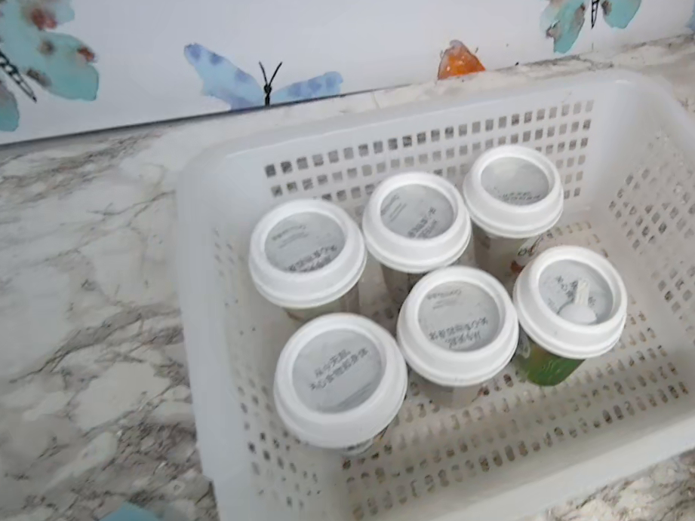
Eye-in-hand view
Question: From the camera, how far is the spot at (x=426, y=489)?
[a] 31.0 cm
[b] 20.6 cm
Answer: a

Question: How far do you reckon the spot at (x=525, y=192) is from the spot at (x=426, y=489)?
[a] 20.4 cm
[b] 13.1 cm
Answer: a

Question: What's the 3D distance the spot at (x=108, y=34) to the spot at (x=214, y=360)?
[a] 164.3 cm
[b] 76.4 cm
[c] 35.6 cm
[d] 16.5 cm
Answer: c

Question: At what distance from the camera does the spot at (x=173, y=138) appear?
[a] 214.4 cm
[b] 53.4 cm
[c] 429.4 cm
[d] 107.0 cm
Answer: b

